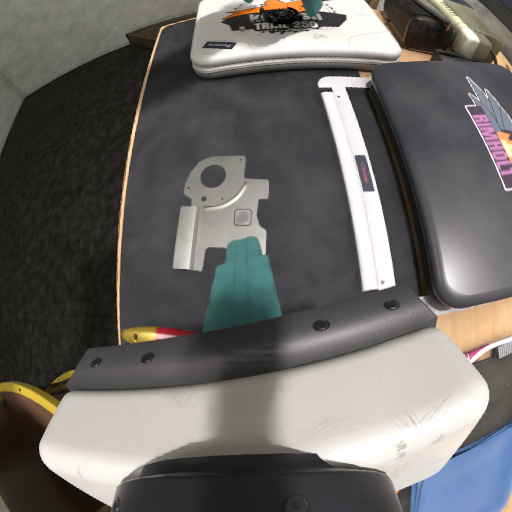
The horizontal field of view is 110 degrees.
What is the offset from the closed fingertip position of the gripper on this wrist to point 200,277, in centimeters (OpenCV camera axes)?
(-3.8, 1.9, 2.5)

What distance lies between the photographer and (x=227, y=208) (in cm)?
22.0

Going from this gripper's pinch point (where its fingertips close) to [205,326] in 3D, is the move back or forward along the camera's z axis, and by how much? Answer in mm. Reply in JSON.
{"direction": "back", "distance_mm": 88}

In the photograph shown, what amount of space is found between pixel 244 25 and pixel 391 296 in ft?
1.10

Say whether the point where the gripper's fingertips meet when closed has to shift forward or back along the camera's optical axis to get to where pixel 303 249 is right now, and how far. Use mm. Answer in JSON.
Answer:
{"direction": "forward", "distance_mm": 21}

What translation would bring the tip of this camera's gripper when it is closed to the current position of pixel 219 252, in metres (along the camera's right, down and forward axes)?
(-0.023, -0.002, 0.028)

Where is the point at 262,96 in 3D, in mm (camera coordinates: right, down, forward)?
(7, -166, 243)

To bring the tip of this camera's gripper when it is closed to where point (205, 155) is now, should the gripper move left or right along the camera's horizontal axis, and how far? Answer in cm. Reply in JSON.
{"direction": "left", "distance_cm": 4.0}

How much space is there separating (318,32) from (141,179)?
0.26 metres

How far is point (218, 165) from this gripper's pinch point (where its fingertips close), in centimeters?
9.6

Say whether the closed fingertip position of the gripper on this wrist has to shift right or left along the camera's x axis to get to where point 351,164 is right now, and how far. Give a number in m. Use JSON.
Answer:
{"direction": "right", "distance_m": 0.089}

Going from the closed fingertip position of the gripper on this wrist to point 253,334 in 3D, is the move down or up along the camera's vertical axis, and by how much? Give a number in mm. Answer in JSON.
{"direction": "down", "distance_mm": 23}

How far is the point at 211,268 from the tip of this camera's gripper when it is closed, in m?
0.04

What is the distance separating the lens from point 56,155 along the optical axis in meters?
1.23

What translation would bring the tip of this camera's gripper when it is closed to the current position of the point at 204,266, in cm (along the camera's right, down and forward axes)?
(-3.5, 1.0, 2.7)

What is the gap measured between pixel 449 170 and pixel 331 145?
4.27 inches

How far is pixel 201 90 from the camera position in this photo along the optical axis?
254 millimetres

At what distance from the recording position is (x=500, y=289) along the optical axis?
0.465 ft

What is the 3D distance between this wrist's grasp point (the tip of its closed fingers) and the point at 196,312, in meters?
0.07

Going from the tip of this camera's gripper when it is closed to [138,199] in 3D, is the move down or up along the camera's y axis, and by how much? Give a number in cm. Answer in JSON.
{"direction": "up", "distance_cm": 5.2}
